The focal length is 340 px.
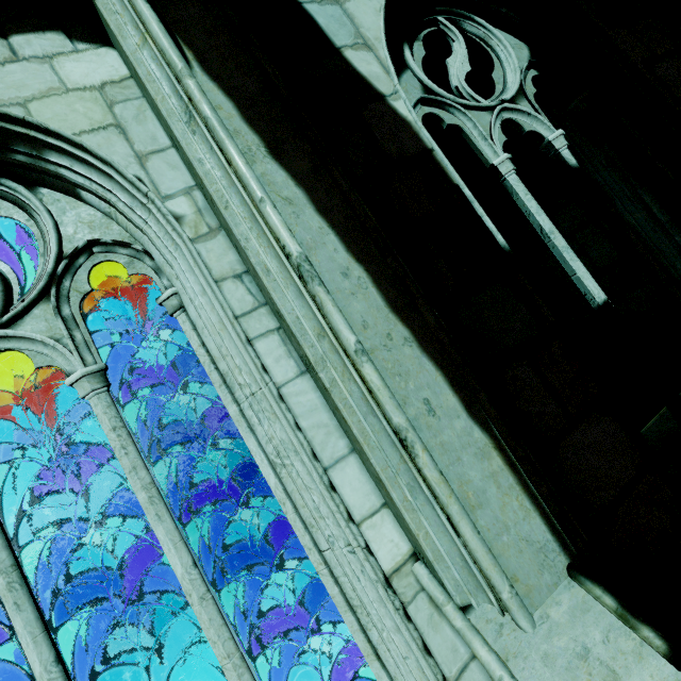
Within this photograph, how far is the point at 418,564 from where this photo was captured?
2.06 metres

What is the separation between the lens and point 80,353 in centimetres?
237

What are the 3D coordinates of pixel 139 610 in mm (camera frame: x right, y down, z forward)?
(-2460, 3308, 4176)

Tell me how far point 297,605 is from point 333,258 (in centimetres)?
1034

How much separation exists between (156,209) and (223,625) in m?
2.78

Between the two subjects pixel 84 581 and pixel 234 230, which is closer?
pixel 234 230

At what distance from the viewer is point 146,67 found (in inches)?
91.6

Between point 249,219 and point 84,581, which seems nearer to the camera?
point 249,219

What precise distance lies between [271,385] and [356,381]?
0.56 metres

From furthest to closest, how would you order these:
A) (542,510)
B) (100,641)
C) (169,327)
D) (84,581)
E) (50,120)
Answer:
(169,327) > (84,581) > (100,641) > (50,120) > (542,510)

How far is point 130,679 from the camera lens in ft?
8.74

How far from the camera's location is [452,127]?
3371 millimetres

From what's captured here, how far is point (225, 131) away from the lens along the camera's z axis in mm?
2082

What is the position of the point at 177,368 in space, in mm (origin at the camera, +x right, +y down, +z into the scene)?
(-3830, 661, 7984)

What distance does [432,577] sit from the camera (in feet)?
6.54

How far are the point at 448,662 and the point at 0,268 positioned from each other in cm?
394

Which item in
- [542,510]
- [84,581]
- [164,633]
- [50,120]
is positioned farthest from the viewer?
[164,633]

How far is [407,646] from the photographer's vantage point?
2.10m

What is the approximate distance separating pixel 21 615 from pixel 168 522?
85cm

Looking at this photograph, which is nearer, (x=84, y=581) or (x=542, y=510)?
(x=542, y=510)

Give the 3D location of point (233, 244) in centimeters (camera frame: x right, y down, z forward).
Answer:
(-74, -67, 236)

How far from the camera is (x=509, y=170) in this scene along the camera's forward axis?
3258 millimetres

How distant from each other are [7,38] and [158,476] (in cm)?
612
